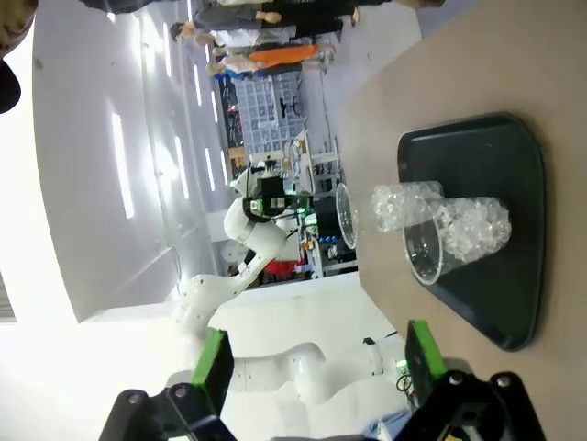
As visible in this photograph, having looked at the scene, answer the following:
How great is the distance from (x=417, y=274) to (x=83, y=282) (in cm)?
250.4

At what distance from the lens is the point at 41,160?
1.738 m

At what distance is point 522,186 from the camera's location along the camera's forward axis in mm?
273

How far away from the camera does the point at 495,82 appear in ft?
0.901

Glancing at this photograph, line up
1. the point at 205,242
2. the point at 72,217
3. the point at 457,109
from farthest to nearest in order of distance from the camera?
the point at 205,242
the point at 72,217
the point at 457,109

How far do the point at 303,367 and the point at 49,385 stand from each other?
2.469 meters

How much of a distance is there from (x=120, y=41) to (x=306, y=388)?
13.106 feet

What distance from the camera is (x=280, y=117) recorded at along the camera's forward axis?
631.9cm

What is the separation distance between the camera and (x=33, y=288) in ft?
5.968

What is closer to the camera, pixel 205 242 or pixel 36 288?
pixel 36 288

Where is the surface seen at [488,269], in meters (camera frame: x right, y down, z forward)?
(0.241, 0.047, 0.358)

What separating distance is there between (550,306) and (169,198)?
464.5 cm

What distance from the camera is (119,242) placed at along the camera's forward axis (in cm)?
282.8

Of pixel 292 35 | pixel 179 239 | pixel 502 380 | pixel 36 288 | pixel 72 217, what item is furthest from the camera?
pixel 179 239

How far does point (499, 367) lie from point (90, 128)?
3144 mm

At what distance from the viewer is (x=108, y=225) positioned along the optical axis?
266.8cm

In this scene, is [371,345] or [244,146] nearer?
[371,345]

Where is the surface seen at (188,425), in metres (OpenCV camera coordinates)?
(-0.032, 0.059, 0.085)

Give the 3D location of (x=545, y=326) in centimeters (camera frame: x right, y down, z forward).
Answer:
(25.8, 9.8, 25.8)

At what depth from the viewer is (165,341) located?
1.938 meters

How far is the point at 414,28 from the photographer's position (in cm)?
171.8

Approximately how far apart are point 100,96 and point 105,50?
59.3cm

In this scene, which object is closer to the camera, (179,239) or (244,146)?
(179,239)
